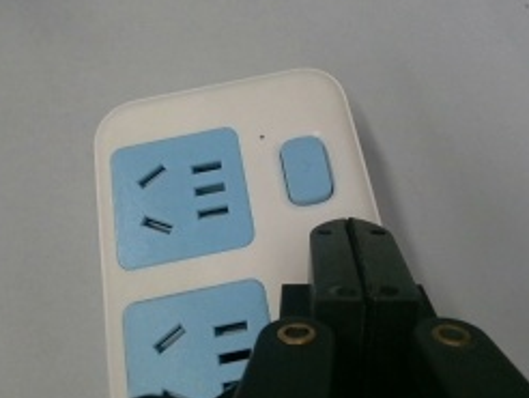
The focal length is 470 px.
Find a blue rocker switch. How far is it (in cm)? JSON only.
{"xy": [306, 168], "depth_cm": 11.9}
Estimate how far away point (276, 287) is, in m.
0.111
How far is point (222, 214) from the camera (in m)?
0.117
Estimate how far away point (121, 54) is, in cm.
17.0
